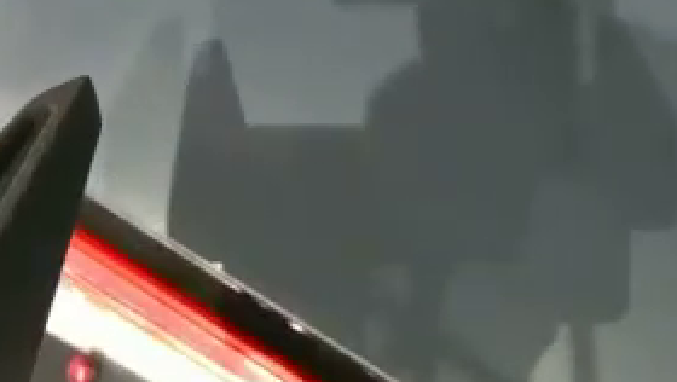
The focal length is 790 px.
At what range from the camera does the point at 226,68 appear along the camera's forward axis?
19.3 centimetres

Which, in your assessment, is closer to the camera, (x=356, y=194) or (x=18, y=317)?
(x=18, y=317)

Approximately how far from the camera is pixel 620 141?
0.191 metres

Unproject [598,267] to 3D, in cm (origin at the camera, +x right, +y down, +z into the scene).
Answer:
(6.2, 1.8, 19.0)

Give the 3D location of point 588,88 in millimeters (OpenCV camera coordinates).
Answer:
(61, -25, 191)

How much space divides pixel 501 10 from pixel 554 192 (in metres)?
0.046

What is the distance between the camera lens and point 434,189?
19.1 cm

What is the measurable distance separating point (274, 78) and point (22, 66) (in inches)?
2.43

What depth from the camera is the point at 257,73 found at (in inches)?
7.59

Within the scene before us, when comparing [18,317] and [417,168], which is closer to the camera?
[18,317]

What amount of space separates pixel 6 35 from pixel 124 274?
6.6 cm

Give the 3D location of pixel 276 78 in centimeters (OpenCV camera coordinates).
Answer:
(-1.4, -2.7, 19.3)

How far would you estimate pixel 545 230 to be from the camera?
190 millimetres

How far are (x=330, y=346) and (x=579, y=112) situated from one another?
0.268 feet

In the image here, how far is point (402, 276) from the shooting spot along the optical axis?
191mm

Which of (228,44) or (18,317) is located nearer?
(18,317)

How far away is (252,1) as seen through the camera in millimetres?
193

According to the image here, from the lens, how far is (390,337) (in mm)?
190

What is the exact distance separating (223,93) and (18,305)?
0.103 m

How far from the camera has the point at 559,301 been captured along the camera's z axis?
0.190m

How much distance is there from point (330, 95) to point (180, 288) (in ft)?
0.194
